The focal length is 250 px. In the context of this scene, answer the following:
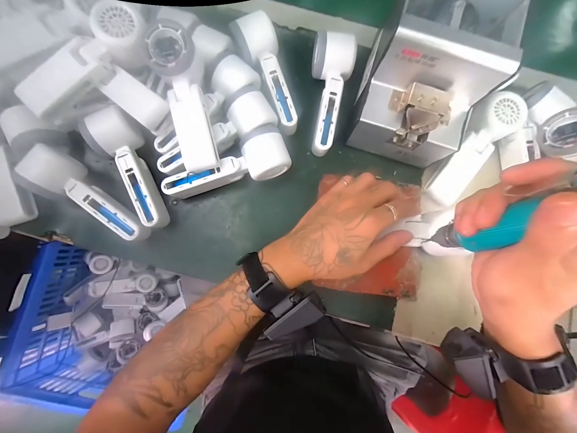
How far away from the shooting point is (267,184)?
1.162 feet

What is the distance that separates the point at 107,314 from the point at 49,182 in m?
0.558

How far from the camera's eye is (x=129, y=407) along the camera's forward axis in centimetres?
23.3

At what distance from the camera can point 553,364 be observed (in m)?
0.200

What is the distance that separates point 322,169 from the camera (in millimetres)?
376

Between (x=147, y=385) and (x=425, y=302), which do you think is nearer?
(x=147, y=385)

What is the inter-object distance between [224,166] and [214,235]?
0.326ft

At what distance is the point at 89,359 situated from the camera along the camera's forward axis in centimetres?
69.1

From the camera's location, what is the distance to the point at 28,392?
1.873ft

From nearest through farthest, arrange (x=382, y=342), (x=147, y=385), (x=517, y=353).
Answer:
(x=517, y=353)
(x=147, y=385)
(x=382, y=342)

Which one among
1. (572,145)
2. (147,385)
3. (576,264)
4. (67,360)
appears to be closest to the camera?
(576,264)

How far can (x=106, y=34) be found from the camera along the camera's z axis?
0.282m

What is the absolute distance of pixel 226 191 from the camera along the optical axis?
366 millimetres

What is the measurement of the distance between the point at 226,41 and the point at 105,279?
0.688m

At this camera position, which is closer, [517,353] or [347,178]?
[517,353]

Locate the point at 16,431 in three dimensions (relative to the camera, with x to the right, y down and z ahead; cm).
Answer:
(-91.8, 72.3, 85.6)

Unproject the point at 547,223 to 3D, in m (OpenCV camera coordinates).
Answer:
(0.144, 0.004, 0.142)

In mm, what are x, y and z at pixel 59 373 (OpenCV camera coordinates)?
(-587, 403, 653)

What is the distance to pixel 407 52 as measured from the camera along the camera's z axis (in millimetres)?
256

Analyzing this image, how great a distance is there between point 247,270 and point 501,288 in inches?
8.59

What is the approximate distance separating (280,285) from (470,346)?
178 millimetres

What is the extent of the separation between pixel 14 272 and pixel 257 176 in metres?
0.650
